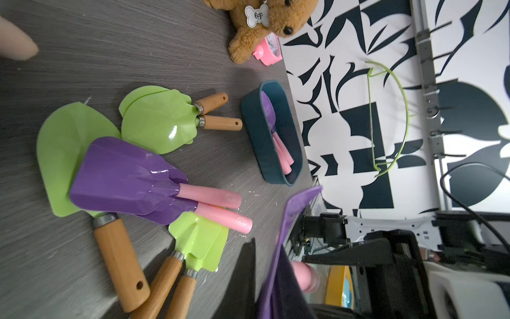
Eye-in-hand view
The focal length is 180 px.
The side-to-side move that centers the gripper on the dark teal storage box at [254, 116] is 11 mm left.
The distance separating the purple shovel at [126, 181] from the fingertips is 162 mm.
